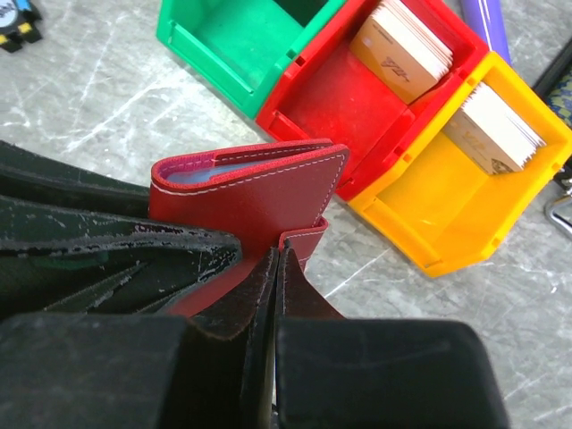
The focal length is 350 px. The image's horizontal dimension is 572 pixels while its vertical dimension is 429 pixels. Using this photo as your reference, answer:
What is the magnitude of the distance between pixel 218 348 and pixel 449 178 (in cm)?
39.1

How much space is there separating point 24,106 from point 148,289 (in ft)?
1.153

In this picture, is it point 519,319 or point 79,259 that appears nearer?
point 79,259

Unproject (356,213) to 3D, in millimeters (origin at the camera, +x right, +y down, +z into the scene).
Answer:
(69, 1, 382)

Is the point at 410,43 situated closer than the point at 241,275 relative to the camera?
No

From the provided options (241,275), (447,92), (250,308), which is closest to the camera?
(250,308)

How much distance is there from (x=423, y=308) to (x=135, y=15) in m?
0.437

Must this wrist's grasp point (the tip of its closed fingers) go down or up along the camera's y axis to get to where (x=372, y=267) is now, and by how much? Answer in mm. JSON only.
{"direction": "down", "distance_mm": 42}

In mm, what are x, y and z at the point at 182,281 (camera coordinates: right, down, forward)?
(-37, 23, 120)

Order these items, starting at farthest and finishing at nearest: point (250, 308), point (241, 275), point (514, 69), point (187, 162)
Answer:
1. point (514, 69)
2. point (241, 275)
3. point (187, 162)
4. point (250, 308)

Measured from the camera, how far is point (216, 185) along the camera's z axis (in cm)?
10.4

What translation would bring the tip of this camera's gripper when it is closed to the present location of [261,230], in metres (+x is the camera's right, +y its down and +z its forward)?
(-0.006, -0.012, -0.017)

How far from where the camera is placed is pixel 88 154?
1.169 feet

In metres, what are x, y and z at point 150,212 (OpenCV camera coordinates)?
(-0.043, 0.000, 0.106)

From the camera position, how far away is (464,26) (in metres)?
0.305

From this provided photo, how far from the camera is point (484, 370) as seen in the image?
0.102 feet

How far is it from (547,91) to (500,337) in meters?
0.275

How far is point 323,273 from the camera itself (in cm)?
38.2

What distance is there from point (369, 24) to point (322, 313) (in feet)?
1.053

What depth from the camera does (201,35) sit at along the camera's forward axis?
35.8cm

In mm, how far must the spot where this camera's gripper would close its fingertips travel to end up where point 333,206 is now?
237

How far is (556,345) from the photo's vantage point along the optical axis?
40.9 centimetres

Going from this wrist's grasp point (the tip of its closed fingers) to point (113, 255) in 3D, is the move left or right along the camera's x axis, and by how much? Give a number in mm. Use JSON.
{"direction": "left", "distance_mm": 44}

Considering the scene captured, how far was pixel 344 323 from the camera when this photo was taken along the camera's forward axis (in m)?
0.034

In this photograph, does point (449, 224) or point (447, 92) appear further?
point (449, 224)

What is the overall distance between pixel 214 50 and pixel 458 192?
0.303m

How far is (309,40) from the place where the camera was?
29.1 cm
